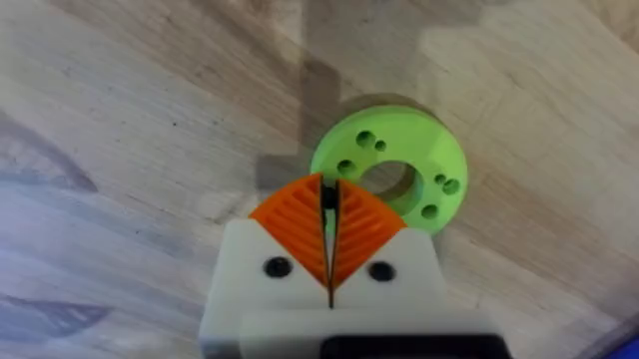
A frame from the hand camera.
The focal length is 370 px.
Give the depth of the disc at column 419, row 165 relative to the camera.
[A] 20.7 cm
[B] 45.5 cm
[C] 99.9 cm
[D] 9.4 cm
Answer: [A] 20.7 cm
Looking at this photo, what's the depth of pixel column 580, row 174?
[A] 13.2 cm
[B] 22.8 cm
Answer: [B] 22.8 cm
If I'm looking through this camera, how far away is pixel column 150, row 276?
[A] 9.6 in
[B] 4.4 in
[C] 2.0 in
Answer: [A] 9.6 in
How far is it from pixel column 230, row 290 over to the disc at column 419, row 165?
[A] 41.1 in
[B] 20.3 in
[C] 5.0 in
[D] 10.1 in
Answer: [C] 5.0 in
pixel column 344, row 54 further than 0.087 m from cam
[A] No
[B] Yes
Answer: [B] Yes
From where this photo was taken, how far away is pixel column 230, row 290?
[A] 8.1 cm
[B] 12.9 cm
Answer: [B] 12.9 cm
